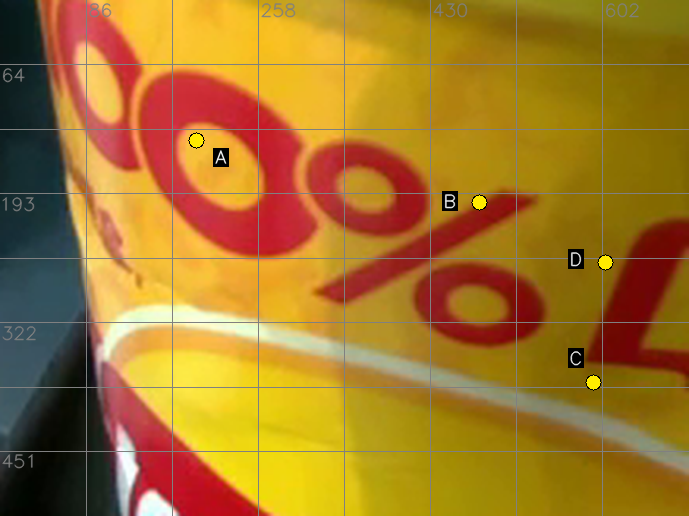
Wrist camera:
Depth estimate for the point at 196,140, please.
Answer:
5.2 centimetres
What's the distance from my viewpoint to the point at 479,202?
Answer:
4.8 centimetres
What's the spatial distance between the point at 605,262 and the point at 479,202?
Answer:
0.7 centimetres
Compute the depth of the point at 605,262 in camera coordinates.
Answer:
4.9 centimetres
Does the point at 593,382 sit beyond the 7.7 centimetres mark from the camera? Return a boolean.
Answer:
false
